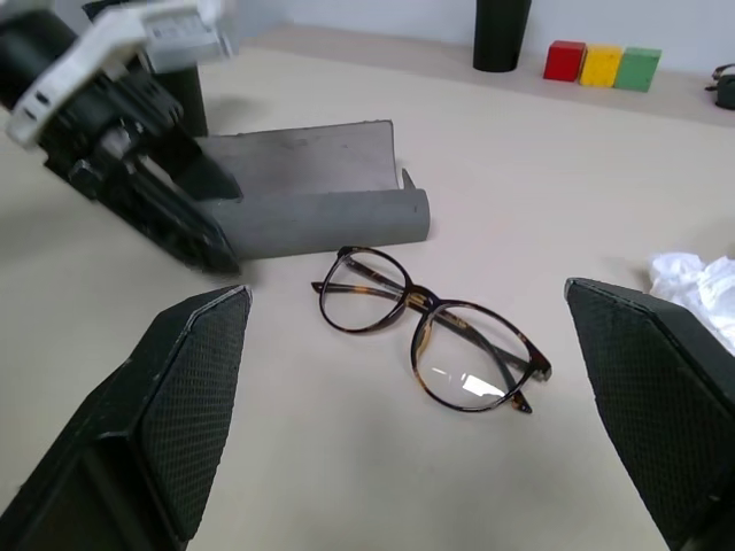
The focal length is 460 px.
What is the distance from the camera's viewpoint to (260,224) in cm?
26.7

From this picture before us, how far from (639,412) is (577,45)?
0.614 m

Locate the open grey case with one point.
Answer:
(315, 189)

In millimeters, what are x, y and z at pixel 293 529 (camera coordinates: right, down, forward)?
(-24, 89, 156)

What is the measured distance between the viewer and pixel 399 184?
1.181 ft

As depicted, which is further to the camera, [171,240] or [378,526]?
[171,240]

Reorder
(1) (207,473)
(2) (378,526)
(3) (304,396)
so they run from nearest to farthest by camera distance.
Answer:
(1) (207,473) < (2) (378,526) < (3) (304,396)

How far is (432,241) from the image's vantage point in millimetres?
294

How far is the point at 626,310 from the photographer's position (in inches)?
3.04

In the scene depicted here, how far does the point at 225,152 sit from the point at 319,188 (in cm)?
7.4

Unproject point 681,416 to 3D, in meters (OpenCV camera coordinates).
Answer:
(0.045, 0.020, 0.064)

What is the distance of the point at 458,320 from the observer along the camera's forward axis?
23.3 centimetres

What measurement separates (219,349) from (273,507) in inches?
4.20

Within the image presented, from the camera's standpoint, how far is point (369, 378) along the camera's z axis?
20.9 centimetres

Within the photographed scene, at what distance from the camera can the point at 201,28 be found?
20.5 cm

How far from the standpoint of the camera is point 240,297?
0.315 feet

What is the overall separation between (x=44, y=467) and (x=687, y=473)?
3.29 inches
